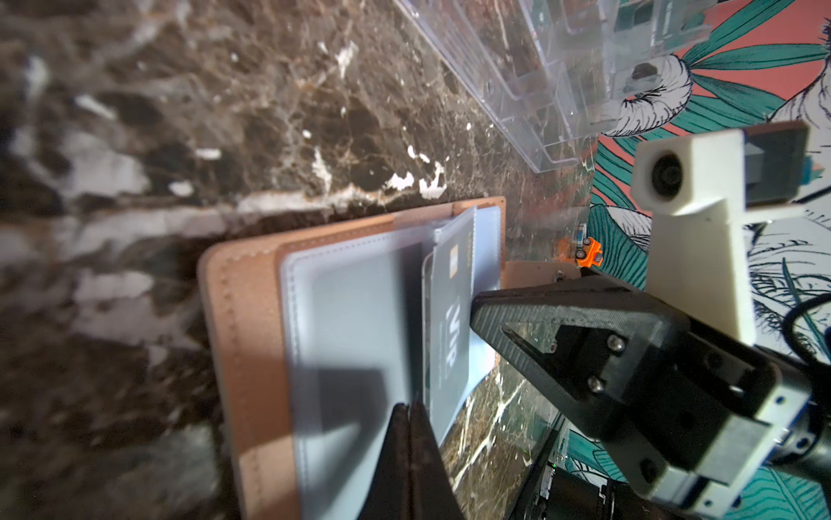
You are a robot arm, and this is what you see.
Prompt: Estimate how much forward motion is left before the fingertips come level with the grey card seen at x=448, y=295. Measure in cm. Answer in a sentence.
Response: The approach-axis offset between the TCP and the grey card seen at x=448, y=295 is 3.4 centimetres.

Prompt: Lining up with the grey card seen at x=448, y=295 — what's the left/right and up/down move for the gripper (cm)? Answer in a sentence.
Response: Before approaching the grey card seen at x=448, y=295, the arm must first move 1.6 centimetres to the right and 2.1 centimetres up.

